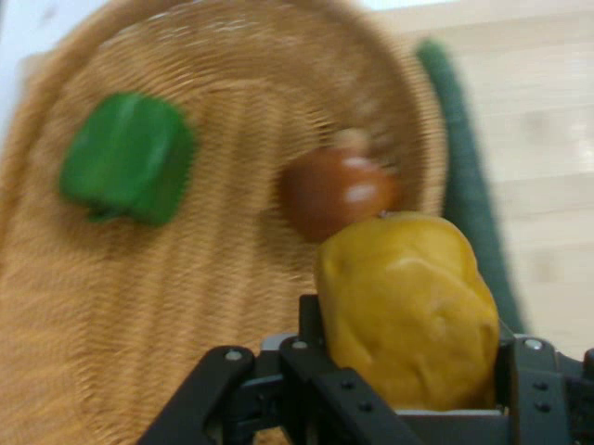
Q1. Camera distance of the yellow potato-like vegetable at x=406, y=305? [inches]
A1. 5.3 inches

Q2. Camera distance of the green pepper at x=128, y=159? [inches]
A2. 13.4 inches

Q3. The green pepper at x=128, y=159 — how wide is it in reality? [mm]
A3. 74 millimeters

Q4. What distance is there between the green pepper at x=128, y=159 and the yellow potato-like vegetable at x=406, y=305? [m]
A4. 0.249 meters

